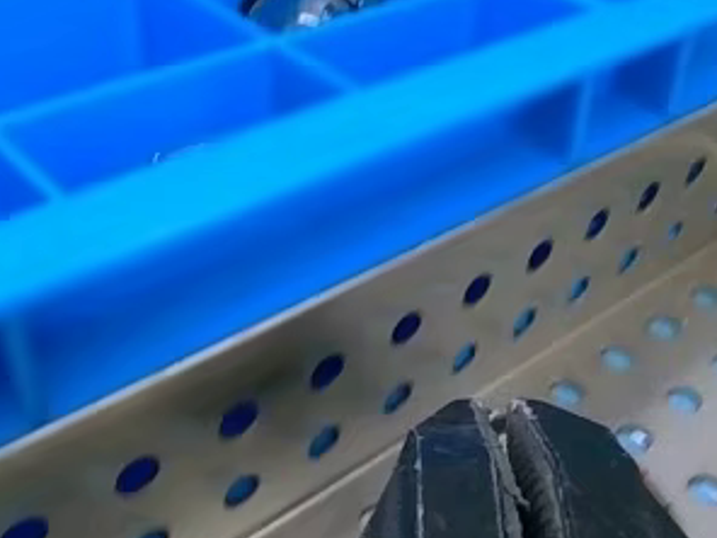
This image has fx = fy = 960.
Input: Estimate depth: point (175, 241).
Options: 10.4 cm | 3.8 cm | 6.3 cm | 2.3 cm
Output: 10.4 cm
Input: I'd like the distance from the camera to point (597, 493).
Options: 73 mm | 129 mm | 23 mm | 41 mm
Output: 73 mm
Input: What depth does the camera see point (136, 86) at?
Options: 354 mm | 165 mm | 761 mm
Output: 165 mm
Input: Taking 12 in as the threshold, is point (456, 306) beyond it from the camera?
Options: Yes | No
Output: No
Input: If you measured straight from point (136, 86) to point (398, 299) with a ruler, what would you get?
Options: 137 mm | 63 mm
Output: 63 mm
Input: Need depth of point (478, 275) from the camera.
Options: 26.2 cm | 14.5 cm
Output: 14.5 cm
